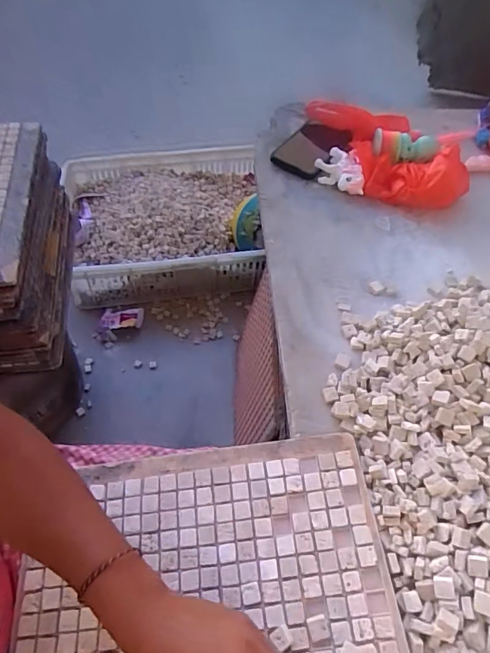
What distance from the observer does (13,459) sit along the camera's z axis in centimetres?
33.7

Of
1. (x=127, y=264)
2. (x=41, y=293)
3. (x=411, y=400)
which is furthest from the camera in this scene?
(x=127, y=264)

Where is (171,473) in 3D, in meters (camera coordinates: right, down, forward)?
(-0.073, 0.145, 0.455)

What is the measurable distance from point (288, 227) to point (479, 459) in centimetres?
37.3

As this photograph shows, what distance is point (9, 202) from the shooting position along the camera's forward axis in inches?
22.42

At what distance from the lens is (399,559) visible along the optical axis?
0.407 m

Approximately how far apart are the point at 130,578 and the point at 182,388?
2.359ft

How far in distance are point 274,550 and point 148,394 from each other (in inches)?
25.84

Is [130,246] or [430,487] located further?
[130,246]

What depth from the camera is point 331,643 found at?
0.366 metres

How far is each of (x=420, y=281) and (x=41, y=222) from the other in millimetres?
514

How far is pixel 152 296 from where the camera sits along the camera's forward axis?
1.133 meters

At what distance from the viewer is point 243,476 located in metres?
0.449

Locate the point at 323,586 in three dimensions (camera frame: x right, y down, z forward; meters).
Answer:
(0.067, 0.220, 0.390)

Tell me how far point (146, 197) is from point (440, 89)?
1078mm

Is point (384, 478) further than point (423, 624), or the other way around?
point (384, 478)

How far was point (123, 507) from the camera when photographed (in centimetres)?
43.6

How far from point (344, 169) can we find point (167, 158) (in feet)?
2.093

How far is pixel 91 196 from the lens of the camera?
1.169 meters

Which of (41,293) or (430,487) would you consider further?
(41,293)

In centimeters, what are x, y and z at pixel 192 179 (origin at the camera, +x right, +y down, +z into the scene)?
(-14.0, -39.3, 122.8)

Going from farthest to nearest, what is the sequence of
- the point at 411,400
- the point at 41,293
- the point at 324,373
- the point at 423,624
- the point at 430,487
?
1. the point at 41,293
2. the point at 324,373
3. the point at 411,400
4. the point at 430,487
5. the point at 423,624

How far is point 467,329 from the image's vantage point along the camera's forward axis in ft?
1.713
